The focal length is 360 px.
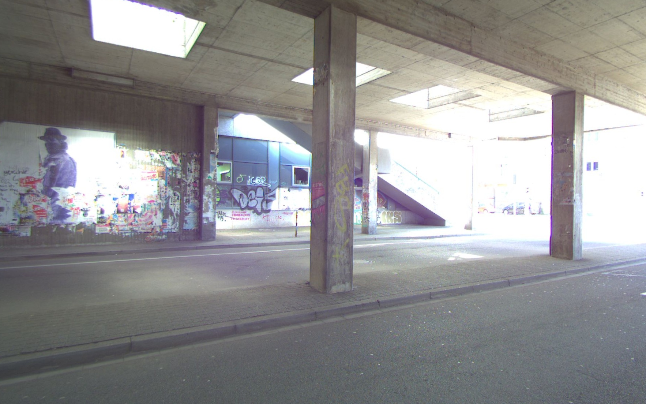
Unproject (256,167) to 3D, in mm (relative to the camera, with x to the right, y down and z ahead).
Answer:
(-3135, -1566, 17088)

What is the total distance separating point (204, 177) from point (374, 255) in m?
6.51

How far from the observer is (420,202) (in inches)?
793

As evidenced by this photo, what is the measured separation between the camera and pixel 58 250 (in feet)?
31.0

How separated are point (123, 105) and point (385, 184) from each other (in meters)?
12.9

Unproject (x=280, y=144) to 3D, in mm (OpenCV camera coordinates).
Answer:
(-2085, -2709, 17726)

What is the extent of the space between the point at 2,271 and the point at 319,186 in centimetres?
652

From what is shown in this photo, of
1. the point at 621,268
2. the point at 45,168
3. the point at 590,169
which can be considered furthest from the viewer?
the point at 590,169

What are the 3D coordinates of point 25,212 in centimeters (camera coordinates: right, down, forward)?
(-820, 27, 1003)

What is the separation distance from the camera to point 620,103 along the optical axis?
34.0 ft

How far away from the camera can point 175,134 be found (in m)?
12.0

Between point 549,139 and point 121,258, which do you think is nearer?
point 121,258

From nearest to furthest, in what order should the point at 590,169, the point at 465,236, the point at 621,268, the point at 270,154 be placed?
1. the point at 621,268
2. the point at 465,236
3. the point at 270,154
4. the point at 590,169

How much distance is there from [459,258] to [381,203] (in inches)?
490

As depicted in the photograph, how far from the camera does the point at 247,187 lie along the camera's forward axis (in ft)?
55.5

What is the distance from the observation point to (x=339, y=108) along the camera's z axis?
534 cm

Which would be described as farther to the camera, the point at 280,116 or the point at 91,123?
the point at 280,116

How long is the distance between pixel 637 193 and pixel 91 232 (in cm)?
4765

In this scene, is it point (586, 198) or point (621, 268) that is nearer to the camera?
point (621, 268)

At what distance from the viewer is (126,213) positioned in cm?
1126

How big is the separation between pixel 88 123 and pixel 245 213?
24.8 ft

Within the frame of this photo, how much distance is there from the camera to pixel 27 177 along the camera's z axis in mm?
10036

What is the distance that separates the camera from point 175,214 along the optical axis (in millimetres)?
12005
